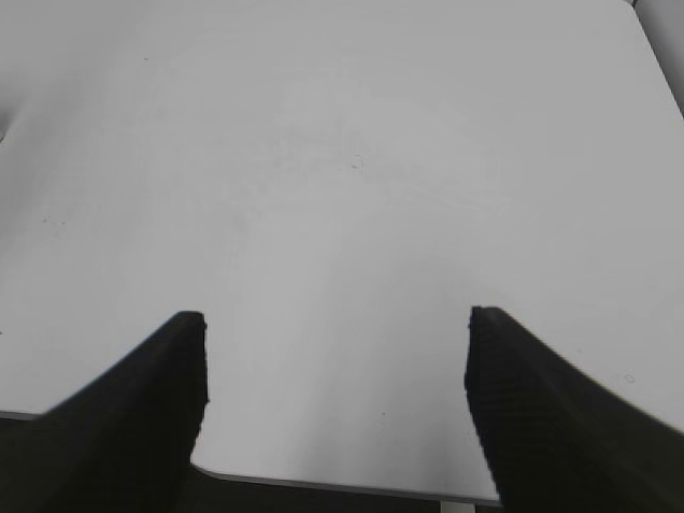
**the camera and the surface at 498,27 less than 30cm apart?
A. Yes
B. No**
B.

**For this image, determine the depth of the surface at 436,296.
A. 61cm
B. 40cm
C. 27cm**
B.

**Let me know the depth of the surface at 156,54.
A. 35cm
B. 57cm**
B.

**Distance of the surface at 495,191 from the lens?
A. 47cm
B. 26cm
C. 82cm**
A.

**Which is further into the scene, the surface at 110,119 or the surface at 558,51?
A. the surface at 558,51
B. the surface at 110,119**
A.

